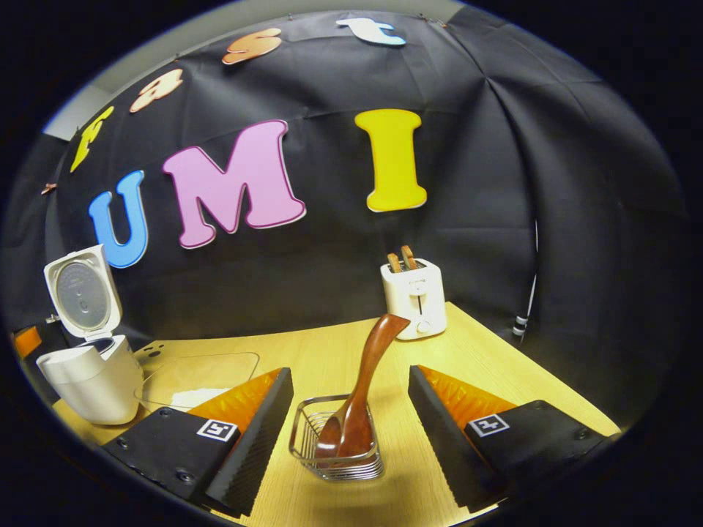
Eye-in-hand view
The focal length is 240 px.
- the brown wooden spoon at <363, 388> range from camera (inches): 8
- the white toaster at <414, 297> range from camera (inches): 19
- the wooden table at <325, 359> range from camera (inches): 19
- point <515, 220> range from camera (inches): 21
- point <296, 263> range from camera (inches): 24
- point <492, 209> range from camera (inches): 21
